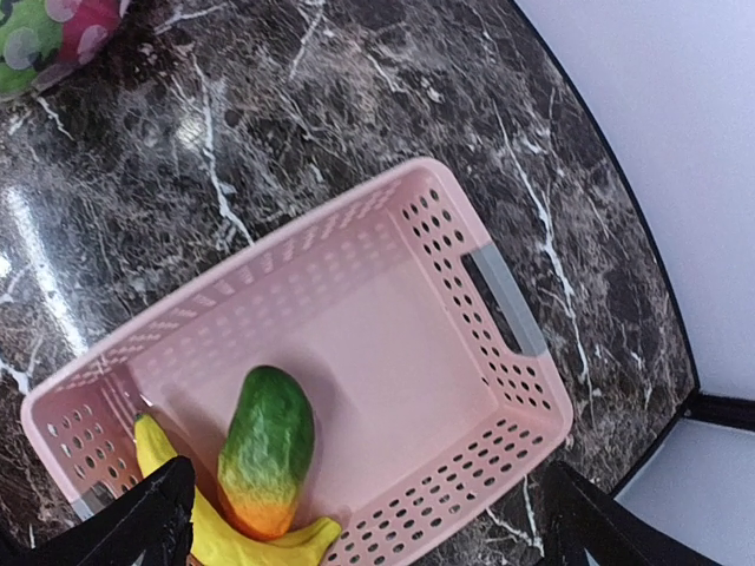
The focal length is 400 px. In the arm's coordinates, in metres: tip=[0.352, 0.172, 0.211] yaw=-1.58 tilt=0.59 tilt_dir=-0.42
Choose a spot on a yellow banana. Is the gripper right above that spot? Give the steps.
Yellow banana: pixel (218, 545)
Going straight down, the gripper lands at: (303, 388)
Gap right in the image ≈ -0.059 m
Gap up in the image ≈ -0.095 m
Image right, in the arm's axes = (cos(yaw), sin(yaw)) = (cos(-1.58), sin(-1.58)) = (-0.009, -1.000)
Image up, in the arm's axes = (-sin(yaw), cos(yaw)) = (1.000, -0.009)
Move = gap right × image right + gap up × image up = -0.059 × (-0.009, -1.000) + (-0.095) × (1.000, -0.009) = (-0.094, 0.060) m
Goal = tip + move = (0.352, 0.172) + (-0.094, 0.060) = (0.258, 0.232) m
Length of the move = √((-0.094)² + 0.060²) = 0.112 m
Lined up (within 0.02 m)? 0.112 ≥ 0.02, so no
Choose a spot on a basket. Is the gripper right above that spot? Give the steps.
Basket: pixel (362, 297)
Going straight down, the gripper lands at: (303, 388)
Gap right in the image ≈ 0.046 m
Gap up in the image ≈ 0.059 m
Image right, in the arm's axes = (cos(yaw), sin(yaw)) = (cos(-1.58), sin(-1.58)) = (-0.009, -1.000)
Image up, in the arm's axes = (-sin(yaw), cos(yaw)) = (1.000, -0.009)
Move = gap right × image right + gap up × image up = 0.046 × (-0.009, -1.000) + 0.059 × (1.000, -0.009) = (0.059, -0.047) m
Goal = tip + move = (0.352, 0.172) + (0.059, -0.047) = (0.411, 0.125) m
Length of the move = √(0.059² + (-0.047)²) = 0.075 m
Lined up (within 0.02 m)? 0.075 ≥ 0.02, so no
